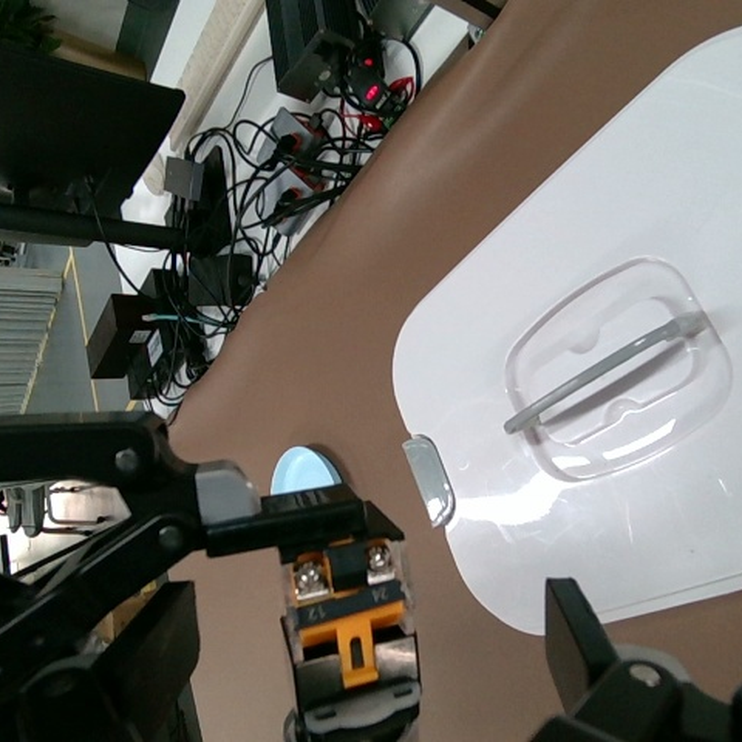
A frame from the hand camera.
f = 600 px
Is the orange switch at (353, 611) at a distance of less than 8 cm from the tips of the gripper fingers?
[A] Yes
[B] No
[A] Yes

